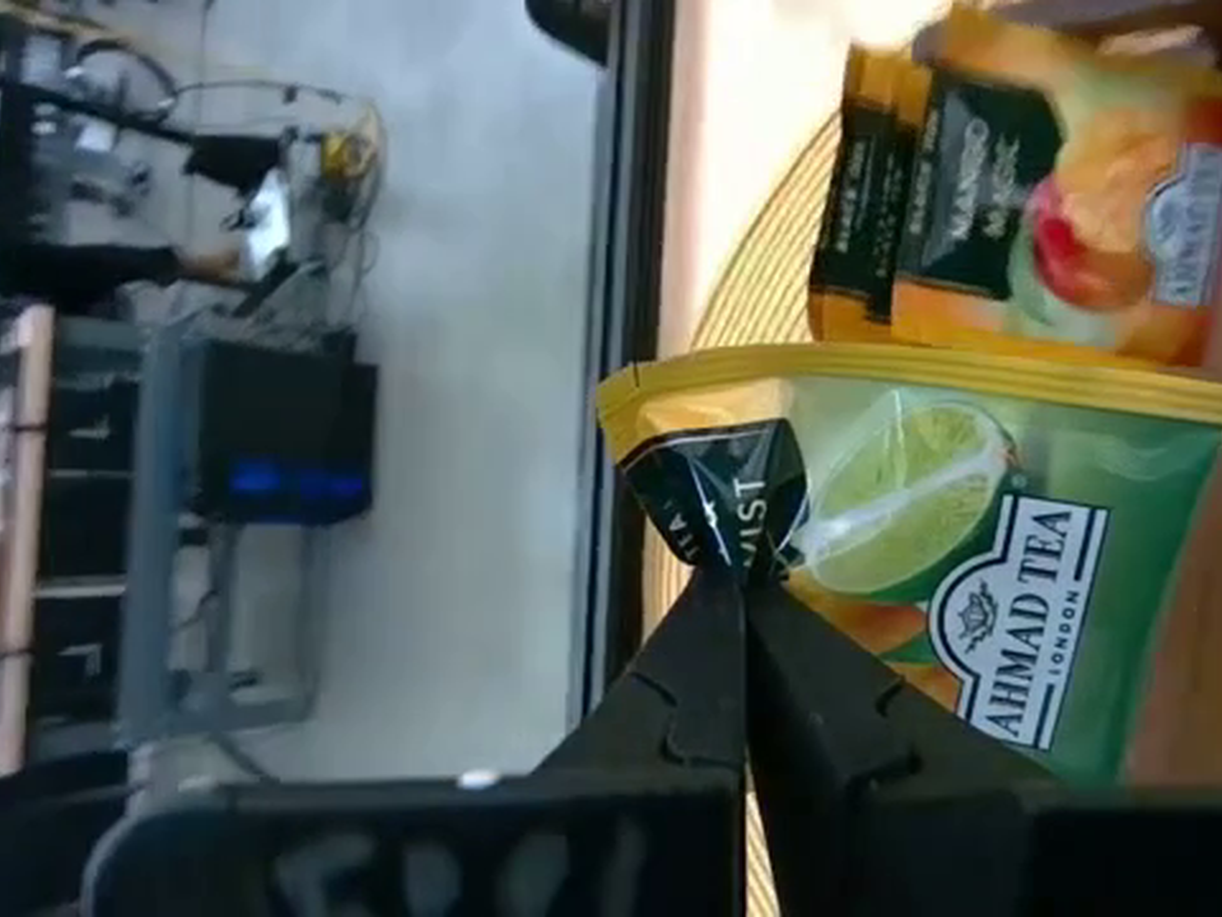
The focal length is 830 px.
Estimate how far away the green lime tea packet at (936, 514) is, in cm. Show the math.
Physical span ~ 7.9 cm
Edge pixels: (601, 407), (1168, 588)
Apparent span = sqrt((1168 - 601)**2 + (588 - 407)**2) = 595 px
Distance = focal length * physical span / apparent span = 830 * 7.9 / 595 = 11.0 cm
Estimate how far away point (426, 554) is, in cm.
215.3
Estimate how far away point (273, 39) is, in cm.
317.5
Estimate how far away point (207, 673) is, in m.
2.544
